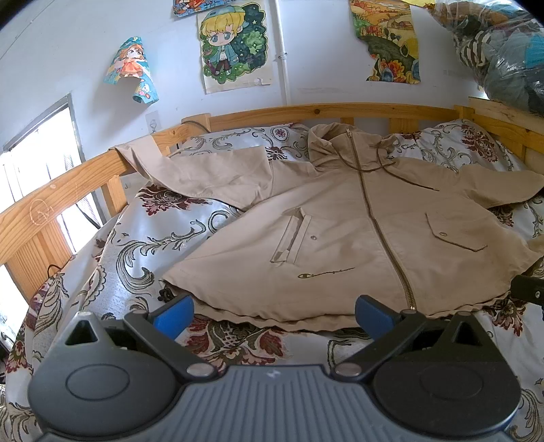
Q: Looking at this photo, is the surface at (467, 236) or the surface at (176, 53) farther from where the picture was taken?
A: The surface at (176, 53)
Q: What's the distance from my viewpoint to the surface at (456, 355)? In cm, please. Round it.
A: 5 centimeters
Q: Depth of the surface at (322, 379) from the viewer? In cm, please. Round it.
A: 6 centimeters
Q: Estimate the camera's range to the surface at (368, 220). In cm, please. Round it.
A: 46 centimeters
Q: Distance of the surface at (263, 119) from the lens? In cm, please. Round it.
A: 82 centimeters
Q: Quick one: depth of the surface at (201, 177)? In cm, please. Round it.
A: 54 centimeters
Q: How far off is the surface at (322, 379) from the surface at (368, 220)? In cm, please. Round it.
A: 44 centimeters
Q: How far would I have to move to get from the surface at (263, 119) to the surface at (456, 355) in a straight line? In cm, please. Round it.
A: 89 centimeters
